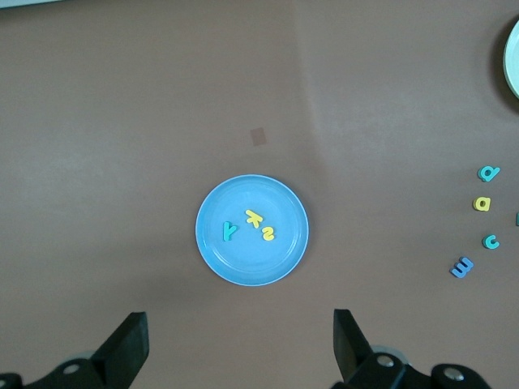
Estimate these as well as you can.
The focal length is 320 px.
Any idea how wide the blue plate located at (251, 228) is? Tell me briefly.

The estimated width of the blue plate located at (251, 228) is 19.9 cm.

